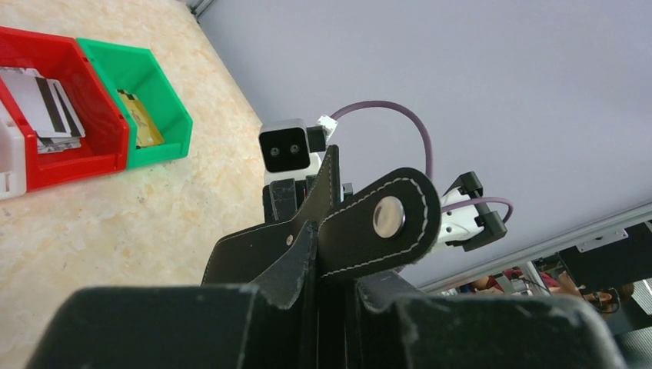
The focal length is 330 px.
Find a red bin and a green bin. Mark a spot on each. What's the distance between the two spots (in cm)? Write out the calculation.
Red bin: pixel (48, 53), depth ≈ 42.8 cm
Green bin: pixel (128, 68), depth ≈ 53.1 cm
Gap in the image plane ≈ 4.3 cm
Depth gap = 53.1 - 42.8 = 10.3 cm
Straight-line distance = √(gap in the image plane² + depth gap²) = √(4.3² + 10.3²) = 11.2 cm
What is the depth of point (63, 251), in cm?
38.5
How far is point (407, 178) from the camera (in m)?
0.080
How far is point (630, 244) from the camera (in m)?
0.864
